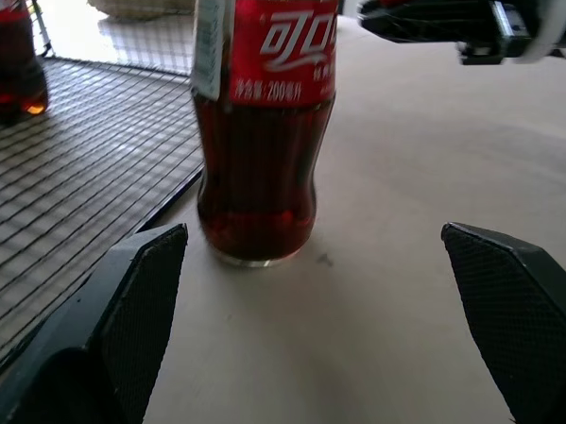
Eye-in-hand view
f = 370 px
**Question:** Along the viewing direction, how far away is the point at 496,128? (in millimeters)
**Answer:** Roughly 307 millimeters

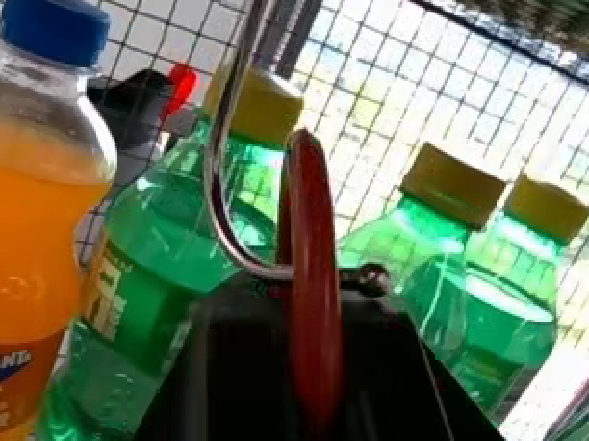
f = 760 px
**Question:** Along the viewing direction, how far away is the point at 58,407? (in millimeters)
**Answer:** Roughly 249 millimeters

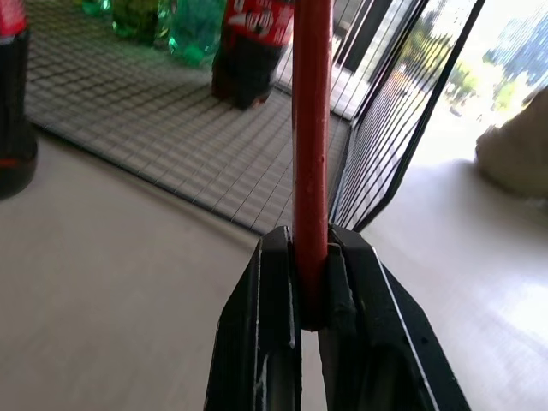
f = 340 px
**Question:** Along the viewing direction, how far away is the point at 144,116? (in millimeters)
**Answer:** Roughly 260 millimeters

